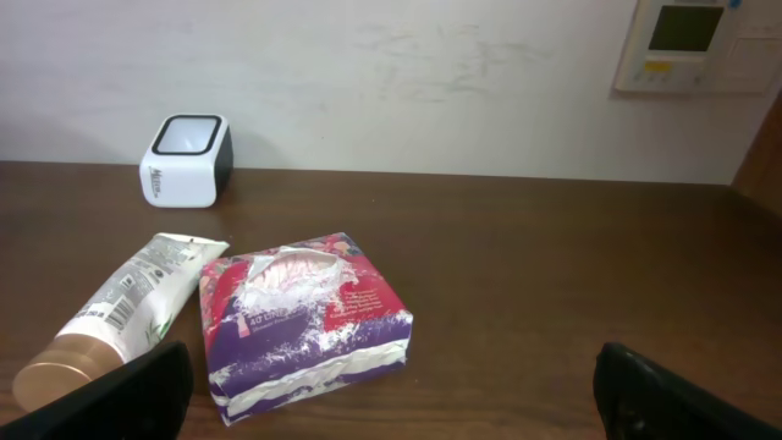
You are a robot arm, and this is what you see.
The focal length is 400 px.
The arm's lateral step to align the jaws with the tube is 17.8 cm left.
Projected onto the approach axis, the distance from the fingertips to the tube comes to 13.5 cm.
